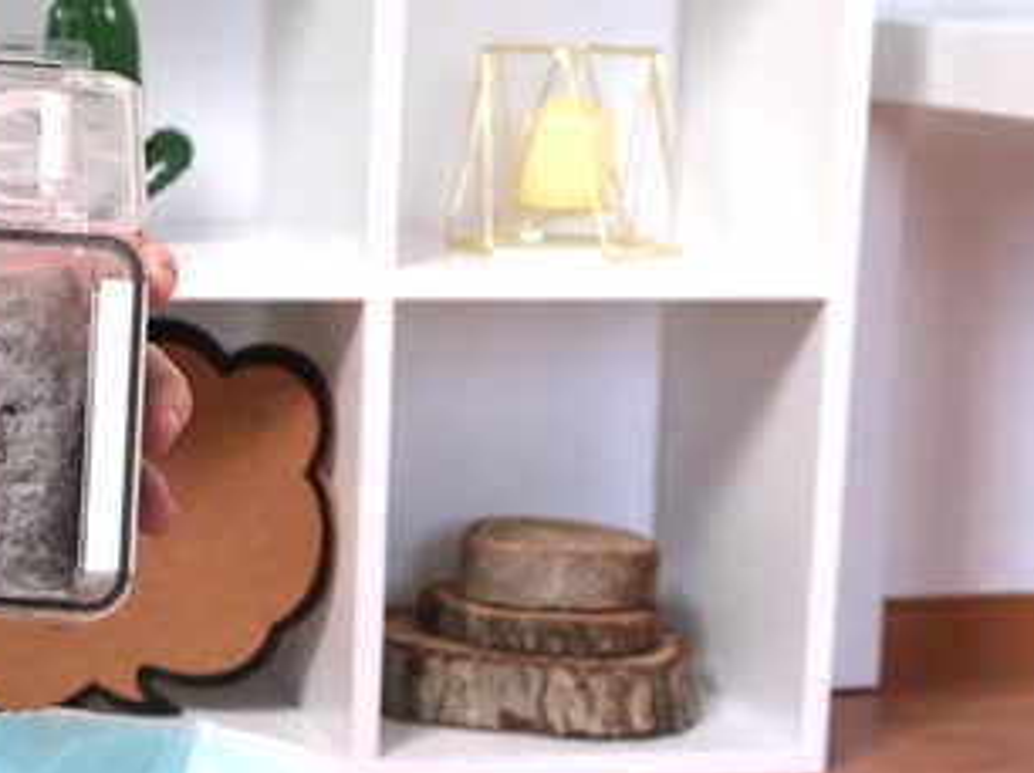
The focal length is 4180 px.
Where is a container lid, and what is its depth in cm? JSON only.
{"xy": [18, 143], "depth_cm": 166.1}
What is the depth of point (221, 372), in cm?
257.4
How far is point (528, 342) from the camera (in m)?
2.822
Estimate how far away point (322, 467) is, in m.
2.568
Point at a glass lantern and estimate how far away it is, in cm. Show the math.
Location: (569, 153)
Opposite edges: (454, 180), (670, 129)
Size in pixels = sqrt((670 - 454)^2 + (180 - 129)^2) = 222 px
Real size ≈ 14.5 cm
Distance from the camera = focal length * real size / size in pixels = 4180 * 14.5 / 222 = 273.0 cm
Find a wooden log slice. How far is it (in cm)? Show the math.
Location: (538, 686)
Opposite edges: (386, 676), (697, 700)
Size in pixels = sqrt((697 - 386)^2 + (700 - 676)^2) = 312 px
Real size ≈ 19.3 cm
Distance from the camera = focal length * real size / size in pixels = 4180 * 19.3 / 312 = 258.6 cm
